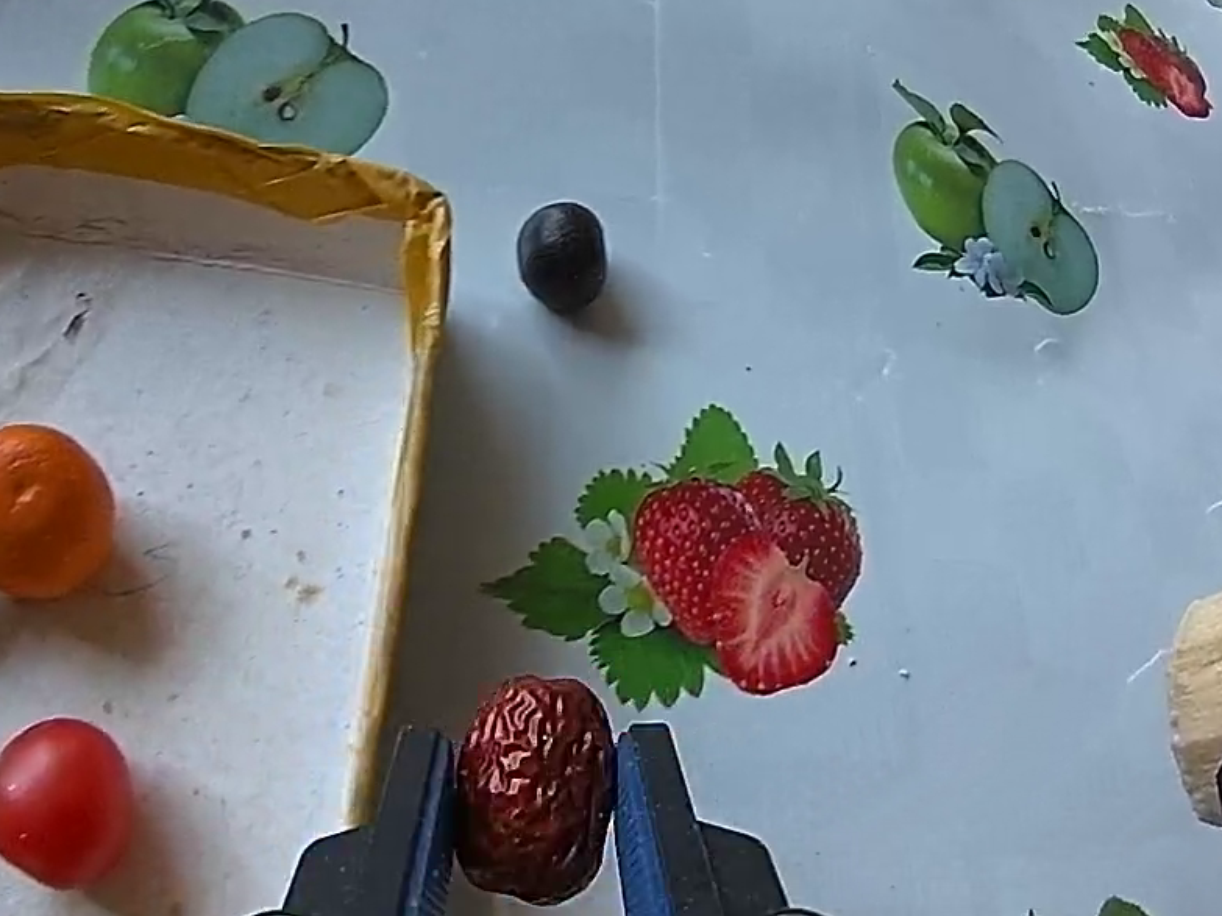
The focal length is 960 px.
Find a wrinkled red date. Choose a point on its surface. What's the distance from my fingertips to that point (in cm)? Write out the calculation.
Where the fingertips would meet: pixel (530, 757), depth ≈ 13.1 cm
Wrinkled red date: pixel (536, 791), depth ≈ 11.3 cm
Ahead = object depth - fingertip depth = 11.3 - 13.1 = -1.8 cm
Right of the fingertips ≈ 0.1 cm
Down from the fingertips ≈ 0.0 cm
Straight-line distance = √(ahead² + right² + down²) = √((-1.8)² + 0.1² + 0.0²) = 1.8 cm
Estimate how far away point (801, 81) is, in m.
0.287
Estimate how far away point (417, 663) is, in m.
0.204
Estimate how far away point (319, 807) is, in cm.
18.3
